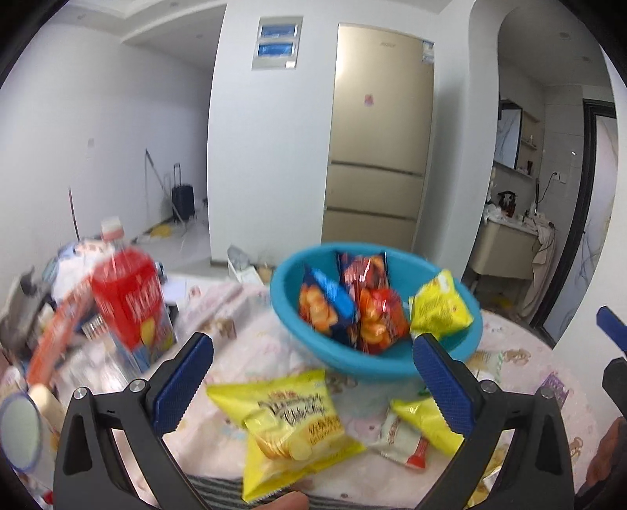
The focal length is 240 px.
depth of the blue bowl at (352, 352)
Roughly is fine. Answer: ~25 cm
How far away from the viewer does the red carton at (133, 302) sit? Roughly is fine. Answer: ~23 cm
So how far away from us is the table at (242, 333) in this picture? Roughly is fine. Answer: ~39 cm
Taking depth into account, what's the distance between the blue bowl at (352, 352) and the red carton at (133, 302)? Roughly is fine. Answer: ~26 cm
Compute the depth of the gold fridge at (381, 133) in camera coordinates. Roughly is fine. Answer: ~106 cm
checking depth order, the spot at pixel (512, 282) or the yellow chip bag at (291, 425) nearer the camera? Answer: the yellow chip bag at (291, 425)
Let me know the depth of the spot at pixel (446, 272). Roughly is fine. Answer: ~39 cm
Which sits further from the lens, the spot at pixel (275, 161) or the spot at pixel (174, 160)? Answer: the spot at pixel (174, 160)
